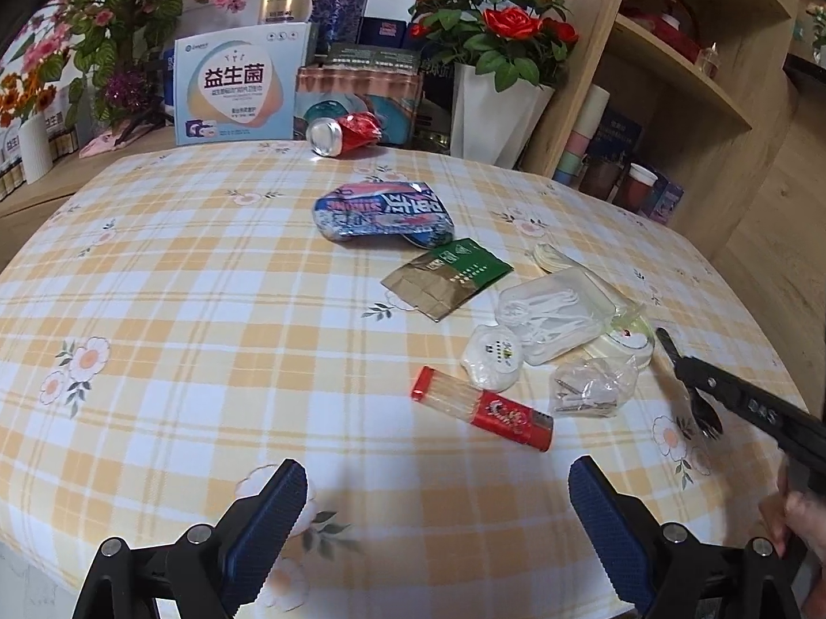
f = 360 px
Operator: How much is the width of the white round lid?
Robot: Just about 1.5 inches.
Operator: Measure the red box for me, longest side.
Robot: Maybe 3.3 inches.
Operator: Depth-wise, the checked tablecloth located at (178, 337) or the green-brown packet: which comes first?
Robot: The checked tablecloth.
Operator: Say which is nearer to the lens: the crushed red can or the white round lid.
Robot: The white round lid, by the look of it.
Operator: Which is closer to where the photo was taken from, the blue-pink snack bag or the red box?
Robot: The red box is nearer the lens.
